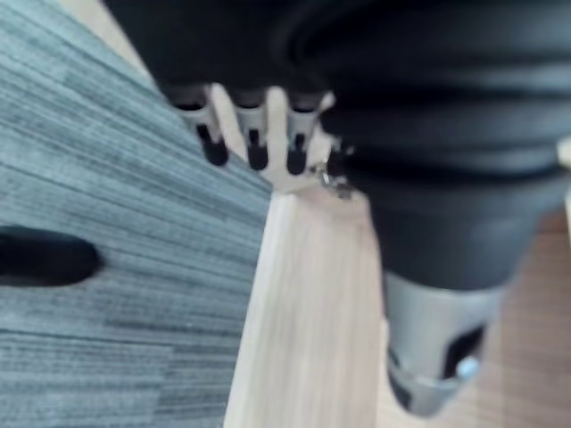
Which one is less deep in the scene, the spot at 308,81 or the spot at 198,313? the spot at 308,81
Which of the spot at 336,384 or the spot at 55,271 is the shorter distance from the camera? the spot at 55,271
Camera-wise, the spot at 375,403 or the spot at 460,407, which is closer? the spot at 460,407
